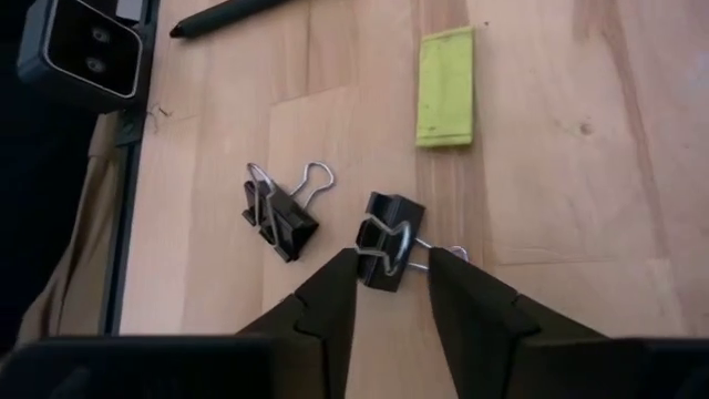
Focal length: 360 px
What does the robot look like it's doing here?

Probably picking up a binder clip

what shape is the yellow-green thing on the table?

flat, elongated rectangle

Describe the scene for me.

A light wooden tabletop seen past two dark gripper fingers, with two black binder clips that have silver wire handles in the middle. A flat yellow-green piece lies above them, and the tip of a dark pen-like object shows at the top. At the upper left, past the table edge, there's a dark device with two round elements on its face.

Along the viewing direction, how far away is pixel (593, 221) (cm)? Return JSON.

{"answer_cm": 11.1}

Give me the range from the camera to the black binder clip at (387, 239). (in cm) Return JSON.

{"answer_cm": 12.7}

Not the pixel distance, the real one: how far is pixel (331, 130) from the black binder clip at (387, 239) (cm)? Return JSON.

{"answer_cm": 5.6}

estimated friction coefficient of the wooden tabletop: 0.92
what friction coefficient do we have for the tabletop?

0.92

